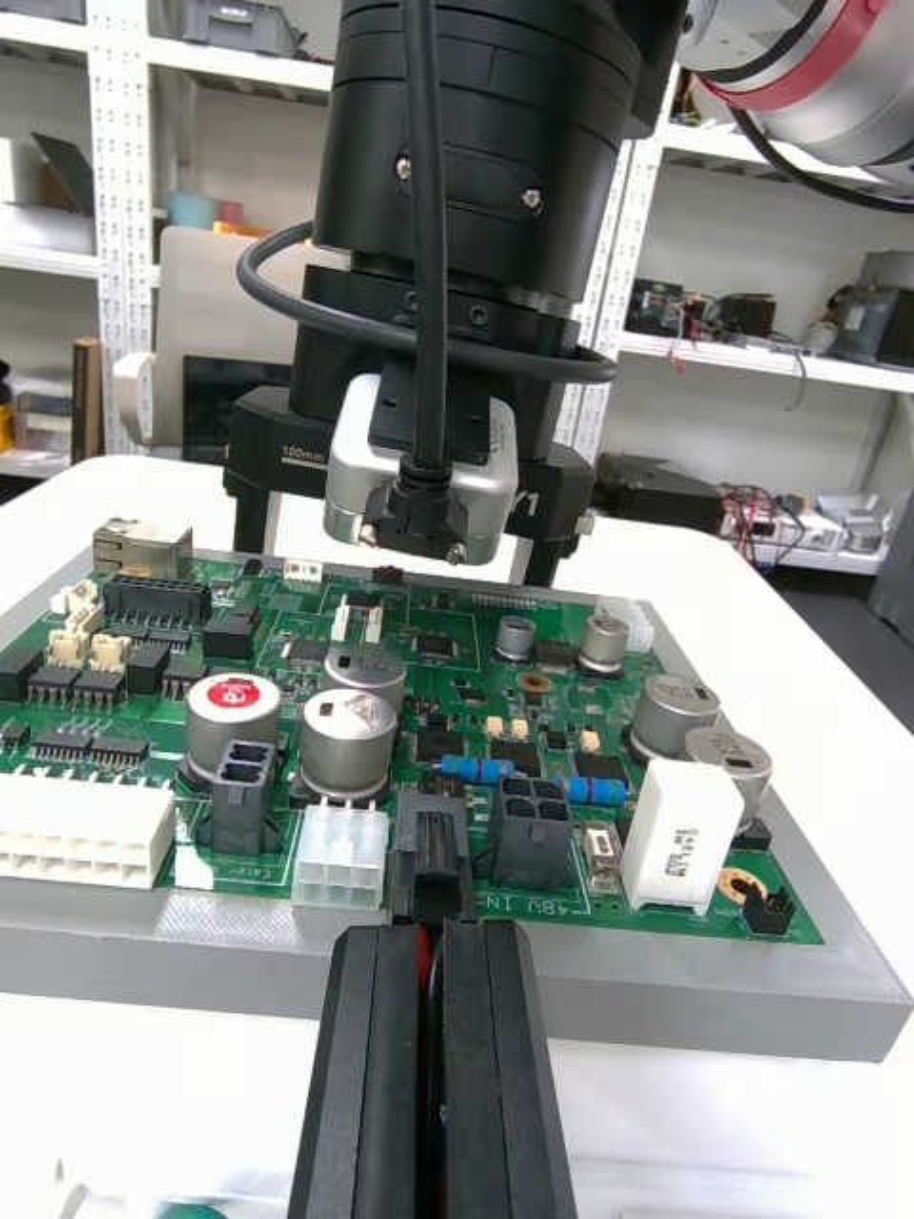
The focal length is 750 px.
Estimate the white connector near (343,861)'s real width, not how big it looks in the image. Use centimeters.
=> 1.4 cm
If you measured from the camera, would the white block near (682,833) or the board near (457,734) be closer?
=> the white block
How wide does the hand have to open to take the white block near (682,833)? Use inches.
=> 0.6 in
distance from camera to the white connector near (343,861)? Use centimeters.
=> 11.3 cm
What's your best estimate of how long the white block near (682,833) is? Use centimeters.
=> 2.4 cm
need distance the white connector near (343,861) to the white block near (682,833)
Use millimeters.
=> 52 mm
